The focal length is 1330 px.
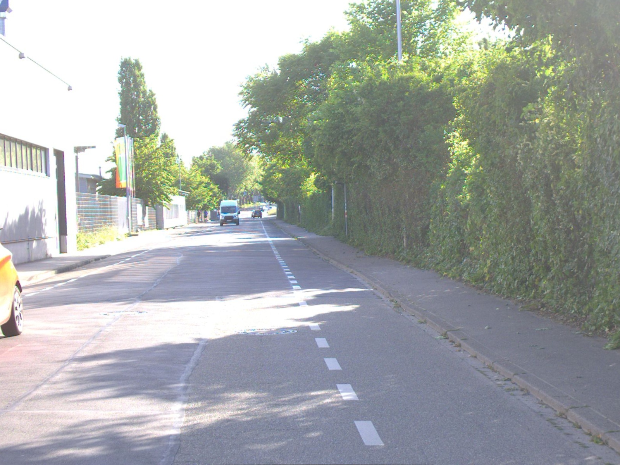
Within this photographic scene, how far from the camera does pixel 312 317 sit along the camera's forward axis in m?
18.6

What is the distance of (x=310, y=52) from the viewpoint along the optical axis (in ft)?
196

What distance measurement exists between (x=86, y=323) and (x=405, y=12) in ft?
67.9

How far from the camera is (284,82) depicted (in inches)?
2274

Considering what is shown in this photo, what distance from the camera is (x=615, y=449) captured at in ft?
28.0

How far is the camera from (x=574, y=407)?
9962 mm

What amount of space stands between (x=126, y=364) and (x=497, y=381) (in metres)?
3.68

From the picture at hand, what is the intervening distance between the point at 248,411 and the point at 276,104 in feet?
162

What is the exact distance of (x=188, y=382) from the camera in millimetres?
11715

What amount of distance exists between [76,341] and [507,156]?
742 centimetres

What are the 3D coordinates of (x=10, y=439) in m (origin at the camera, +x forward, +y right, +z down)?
(8.67, -1.95, 1.34)

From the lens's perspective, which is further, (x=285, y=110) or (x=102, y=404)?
(x=285, y=110)

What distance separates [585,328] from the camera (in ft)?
49.9

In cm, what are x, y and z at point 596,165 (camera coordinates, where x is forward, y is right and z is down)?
(1469, 317, -74)

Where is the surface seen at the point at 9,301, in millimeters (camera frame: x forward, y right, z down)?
(15067, -3400, 775)

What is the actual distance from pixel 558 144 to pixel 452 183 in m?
14.0

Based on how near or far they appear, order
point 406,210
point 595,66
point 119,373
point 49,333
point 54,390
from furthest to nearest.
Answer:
point 406,210, point 49,333, point 595,66, point 119,373, point 54,390

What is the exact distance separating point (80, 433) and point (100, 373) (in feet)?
10.6

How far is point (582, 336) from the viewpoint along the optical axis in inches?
570

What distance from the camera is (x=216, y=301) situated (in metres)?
21.5

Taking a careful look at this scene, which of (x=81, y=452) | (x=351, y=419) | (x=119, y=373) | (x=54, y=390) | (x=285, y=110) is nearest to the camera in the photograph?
(x=81, y=452)

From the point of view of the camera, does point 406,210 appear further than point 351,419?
Yes

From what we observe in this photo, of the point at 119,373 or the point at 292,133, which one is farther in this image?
the point at 292,133
